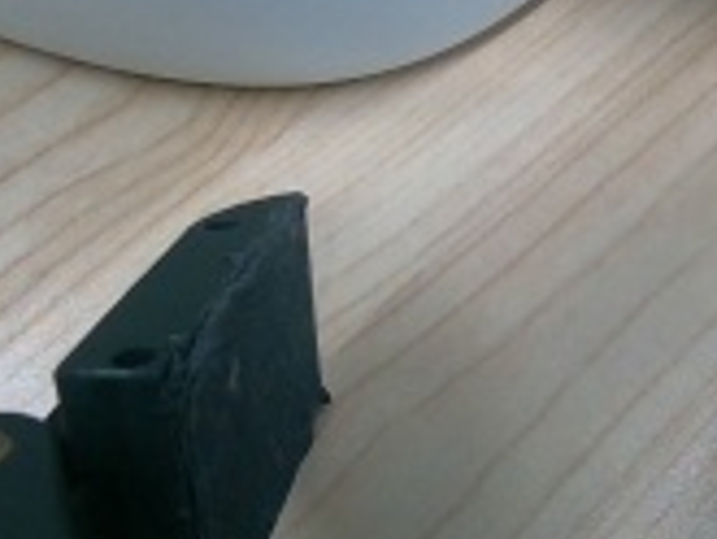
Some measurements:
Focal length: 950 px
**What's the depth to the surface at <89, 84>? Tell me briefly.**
Roughly 5.3 in from the viewpoint.

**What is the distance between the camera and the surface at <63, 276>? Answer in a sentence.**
The surface at <63, 276> sits about 4.8 in away.

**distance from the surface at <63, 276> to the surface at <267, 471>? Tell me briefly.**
Looks like 1.9 in.

